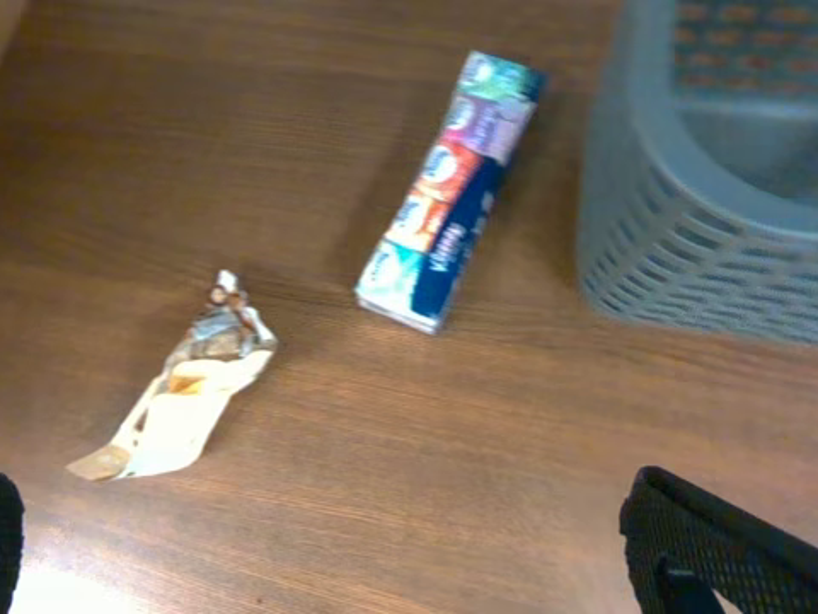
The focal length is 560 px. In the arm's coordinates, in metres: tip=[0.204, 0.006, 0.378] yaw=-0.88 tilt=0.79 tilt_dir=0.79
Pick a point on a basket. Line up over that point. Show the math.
Basket: at (735, 210)
Going straight down, the gripper lands at: (394, 497)
Offset right in the image ≈ 0.144 m
Offset up in the image ≈ 0.110 m
Image right, in the arm's axes = (cos(yaw), sin(yaw)) = (cos(-0.88), sin(-0.88)) = (0.637, -0.771)
Image up, in the arm's axes = (-sin(yaw), cos(yaw)) = (0.771, 0.637)
Move = offset right × image right + offset up × image up = 0.144 × (0.637, -0.771) + 0.110 × (0.771, 0.637) = (0.177, -0.041) m
Goal = tip + move = (0.204, 0.006) + (0.177, -0.041) = (0.381, -0.035) m
Distance to move = √(0.177² + (-0.041)²) = 0.182 m
Lined up already (within 0.02 m)? 0.182 ≥ 0.02, so no
